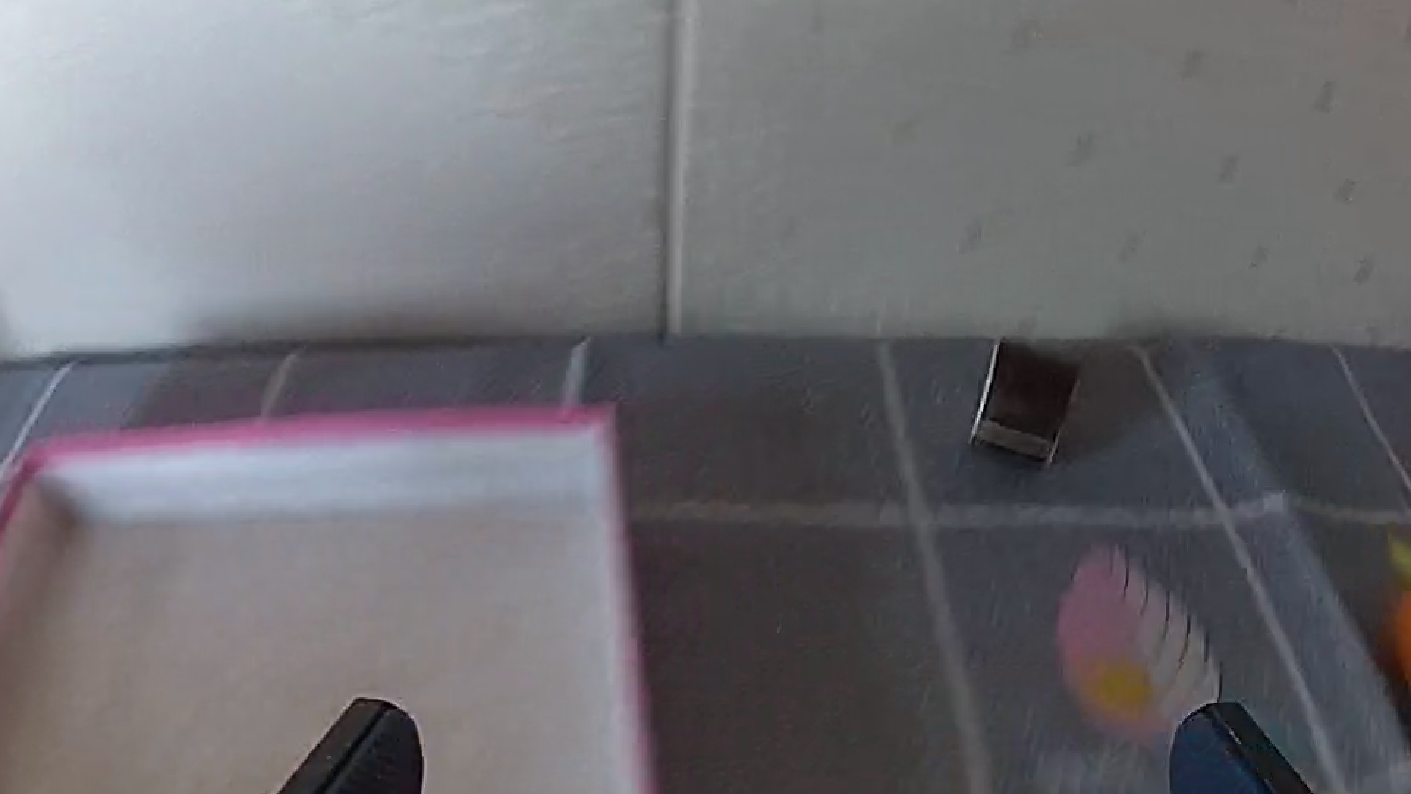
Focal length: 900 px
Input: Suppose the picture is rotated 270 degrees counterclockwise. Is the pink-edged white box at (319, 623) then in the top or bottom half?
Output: top
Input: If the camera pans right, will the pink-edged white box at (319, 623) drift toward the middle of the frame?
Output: no
